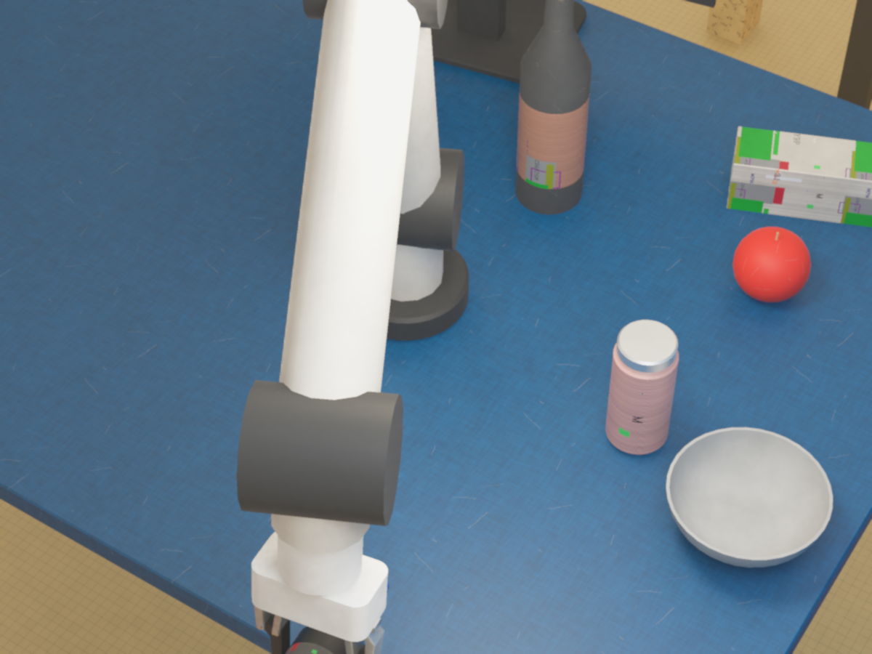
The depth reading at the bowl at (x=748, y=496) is 1.79m.
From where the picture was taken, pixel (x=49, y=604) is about 2.78m away.
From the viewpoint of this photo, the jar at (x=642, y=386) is 1.75m away.
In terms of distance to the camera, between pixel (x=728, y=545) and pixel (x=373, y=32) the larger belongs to pixel (x=728, y=545).
